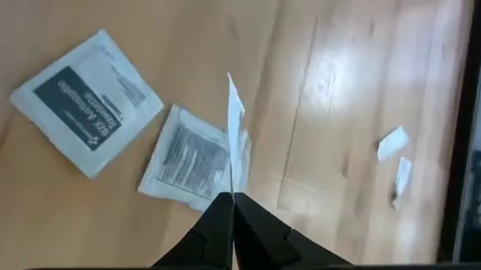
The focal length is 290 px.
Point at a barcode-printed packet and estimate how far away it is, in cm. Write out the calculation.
Pixel: (88, 101)
Edge pixels: (49, 138), (129, 62)
Apparent span = sqrt((129 - 49)^2 + (138 - 62)^2) = 110 px
Physical span ≈ 5.5 cm
Distance from the camera = focal length * physical span / apparent span = 290 * 5.5 / 110 = 14.5 cm
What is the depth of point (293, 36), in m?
0.224
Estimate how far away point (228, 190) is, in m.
0.191
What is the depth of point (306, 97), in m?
0.235
